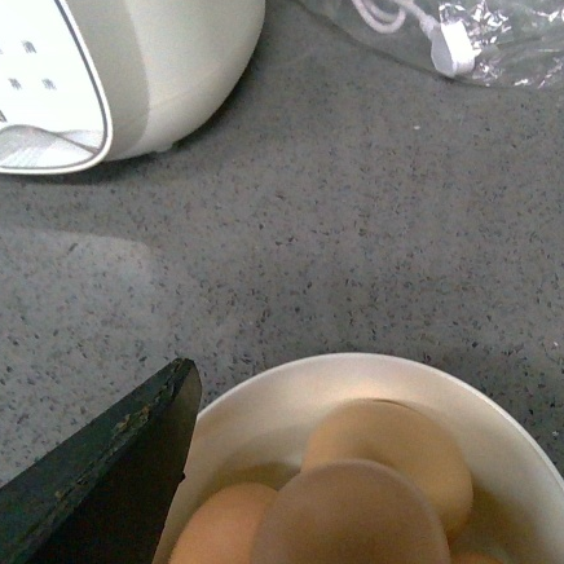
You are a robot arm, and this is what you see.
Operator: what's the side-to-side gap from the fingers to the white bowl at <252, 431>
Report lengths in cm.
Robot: 4.0 cm left.
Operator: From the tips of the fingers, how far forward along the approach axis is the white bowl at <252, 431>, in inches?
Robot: 1.2 in.
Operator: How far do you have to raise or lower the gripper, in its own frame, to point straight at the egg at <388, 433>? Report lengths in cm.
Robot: 4.3 cm down.
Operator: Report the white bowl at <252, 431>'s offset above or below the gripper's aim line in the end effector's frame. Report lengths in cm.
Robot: 5.1 cm down.
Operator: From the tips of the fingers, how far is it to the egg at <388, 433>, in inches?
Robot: 1.9 in.
